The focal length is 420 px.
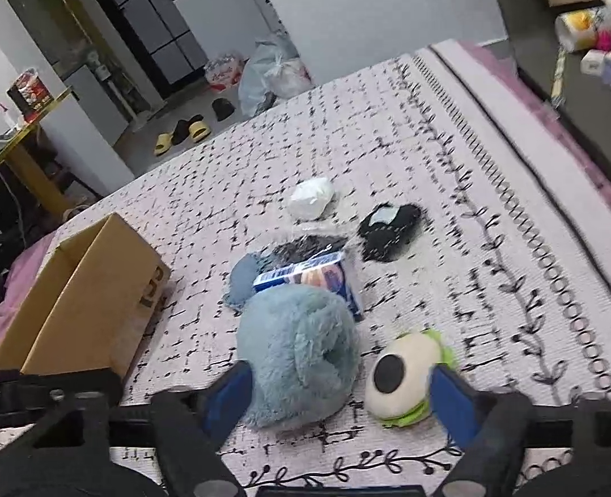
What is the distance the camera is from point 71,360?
1.041ft

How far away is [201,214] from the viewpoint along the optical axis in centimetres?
55.4

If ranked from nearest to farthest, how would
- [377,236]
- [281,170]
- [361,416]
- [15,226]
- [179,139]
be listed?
[361,416] < [377,236] < [281,170] < [15,226] < [179,139]

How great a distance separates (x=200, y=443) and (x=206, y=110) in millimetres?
2642

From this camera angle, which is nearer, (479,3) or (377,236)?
(377,236)

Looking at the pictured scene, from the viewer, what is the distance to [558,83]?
43.3 centimetres

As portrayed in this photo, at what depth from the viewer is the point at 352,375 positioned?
0.261 meters

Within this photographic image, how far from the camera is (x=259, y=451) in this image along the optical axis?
0.269m

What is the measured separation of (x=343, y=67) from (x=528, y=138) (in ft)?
4.367

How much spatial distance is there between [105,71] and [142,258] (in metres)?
3.187

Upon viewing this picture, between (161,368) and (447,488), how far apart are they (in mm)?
358

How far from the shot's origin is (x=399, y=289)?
309mm

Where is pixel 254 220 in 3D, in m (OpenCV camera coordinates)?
(-0.058, -0.032, 0.479)

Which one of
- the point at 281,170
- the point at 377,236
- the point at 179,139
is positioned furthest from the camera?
the point at 179,139

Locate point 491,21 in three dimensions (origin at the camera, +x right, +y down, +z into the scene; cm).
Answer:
(68.4, -87.7, 133.4)

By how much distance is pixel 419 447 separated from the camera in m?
0.223

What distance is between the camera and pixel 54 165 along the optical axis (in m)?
1.686

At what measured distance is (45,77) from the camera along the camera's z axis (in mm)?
1631

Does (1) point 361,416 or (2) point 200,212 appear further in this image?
(2) point 200,212

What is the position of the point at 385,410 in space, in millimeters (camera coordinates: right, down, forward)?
(45, 94, 231)

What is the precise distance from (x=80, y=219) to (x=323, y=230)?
0.679 m

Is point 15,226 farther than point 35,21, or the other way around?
point 35,21

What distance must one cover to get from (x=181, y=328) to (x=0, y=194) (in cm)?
151.0
